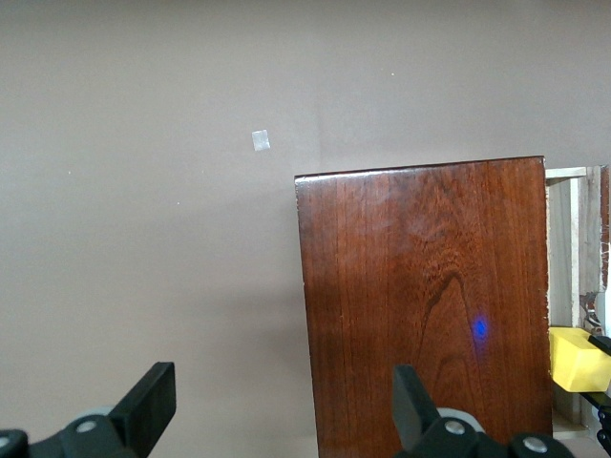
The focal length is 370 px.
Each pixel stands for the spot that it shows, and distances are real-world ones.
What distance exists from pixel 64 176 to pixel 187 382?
1.281ft

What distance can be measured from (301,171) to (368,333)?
0.944 feet

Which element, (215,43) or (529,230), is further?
(215,43)

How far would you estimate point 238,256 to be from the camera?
23.44 inches

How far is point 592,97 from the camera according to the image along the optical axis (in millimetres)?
559

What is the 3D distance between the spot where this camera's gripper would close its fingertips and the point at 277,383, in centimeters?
49.1

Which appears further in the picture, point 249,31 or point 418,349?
point 249,31

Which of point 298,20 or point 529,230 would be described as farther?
point 298,20

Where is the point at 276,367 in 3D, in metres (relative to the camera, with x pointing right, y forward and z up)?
(-0.053, 0.613, -0.224)

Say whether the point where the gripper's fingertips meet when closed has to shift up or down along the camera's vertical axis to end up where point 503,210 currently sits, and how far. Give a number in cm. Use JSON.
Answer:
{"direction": "up", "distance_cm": 8.5}

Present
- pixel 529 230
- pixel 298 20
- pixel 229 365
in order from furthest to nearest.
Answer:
pixel 229 365
pixel 298 20
pixel 529 230

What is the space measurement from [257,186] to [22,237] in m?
0.396

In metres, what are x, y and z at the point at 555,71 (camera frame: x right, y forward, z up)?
(0.374, 0.556, 0.246)

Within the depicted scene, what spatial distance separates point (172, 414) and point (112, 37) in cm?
61.3

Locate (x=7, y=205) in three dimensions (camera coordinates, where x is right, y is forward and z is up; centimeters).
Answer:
(-48.9, 59.5, 4.5)

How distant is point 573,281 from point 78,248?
2.305 feet

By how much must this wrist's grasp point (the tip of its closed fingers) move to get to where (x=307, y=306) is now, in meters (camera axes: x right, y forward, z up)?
(0.010, 0.224, -0.015)

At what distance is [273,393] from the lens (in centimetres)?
61.8

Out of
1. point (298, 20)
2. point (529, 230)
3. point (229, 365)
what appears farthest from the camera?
point (229, 365)

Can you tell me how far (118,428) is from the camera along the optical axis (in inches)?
4.48

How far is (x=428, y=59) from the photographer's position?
21.97 inches

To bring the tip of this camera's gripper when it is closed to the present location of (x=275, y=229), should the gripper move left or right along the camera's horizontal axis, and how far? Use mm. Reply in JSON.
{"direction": "left", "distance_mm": 42}

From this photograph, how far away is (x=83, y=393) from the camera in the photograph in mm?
626

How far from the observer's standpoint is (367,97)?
0.566 meters

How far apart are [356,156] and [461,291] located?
0.906ft

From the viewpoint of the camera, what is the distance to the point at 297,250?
592 millimetres

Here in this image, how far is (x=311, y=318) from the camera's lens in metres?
0.389
